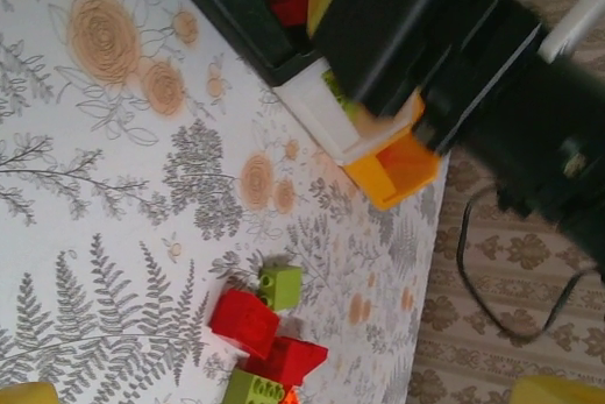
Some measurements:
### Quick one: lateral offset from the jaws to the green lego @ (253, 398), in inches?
0.7 left

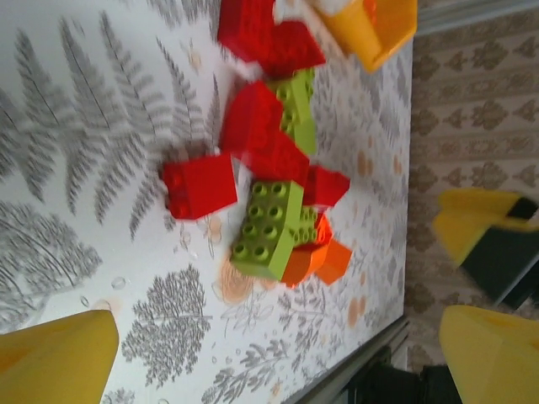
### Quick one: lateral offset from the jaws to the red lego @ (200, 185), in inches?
1.6 left

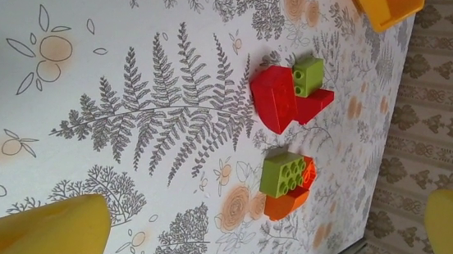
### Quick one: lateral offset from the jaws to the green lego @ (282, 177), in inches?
0.7 right

